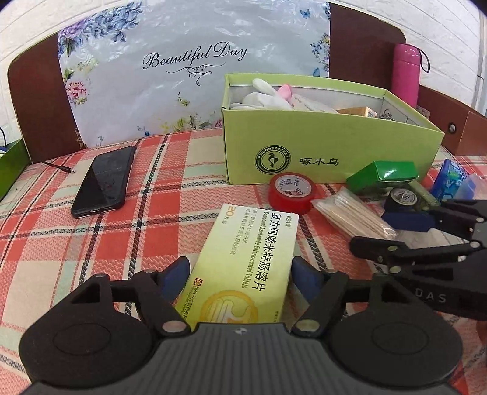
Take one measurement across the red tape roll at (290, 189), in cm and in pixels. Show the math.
Real span ≈ 4.5 cm
Edge pixels: (269, 188), (315, 197)
Apparent span = √((315 - 269)² + (197 - 188)²) = 47 px
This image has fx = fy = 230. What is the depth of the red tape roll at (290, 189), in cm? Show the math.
Depth = focal length × real span / apparent span = 230 × 4.5 / 47 = 22.0 cm
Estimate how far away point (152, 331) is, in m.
0.056
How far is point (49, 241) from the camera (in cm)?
18.4
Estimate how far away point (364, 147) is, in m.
0.209
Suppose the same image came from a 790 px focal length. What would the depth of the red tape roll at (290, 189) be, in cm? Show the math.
Depth = focal length × real span / apparent span = 790 × 4.5 / 47 = 75.6 cm
